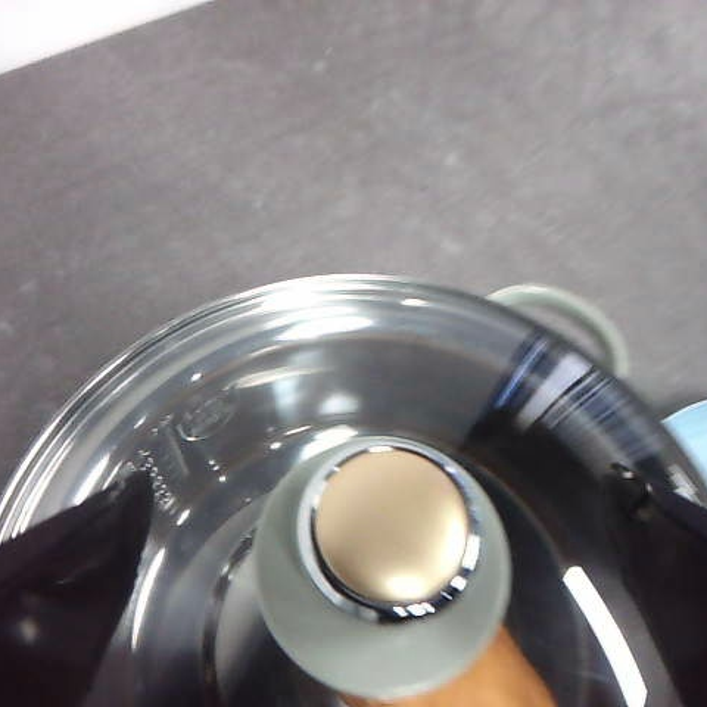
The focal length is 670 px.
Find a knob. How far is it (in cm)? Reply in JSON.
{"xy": [392, 566], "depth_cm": 16.4}
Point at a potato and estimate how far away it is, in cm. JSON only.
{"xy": [488, 685], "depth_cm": 23.8}
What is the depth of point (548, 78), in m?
0.59
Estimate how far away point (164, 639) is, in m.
0.27
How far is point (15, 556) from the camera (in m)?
0.09
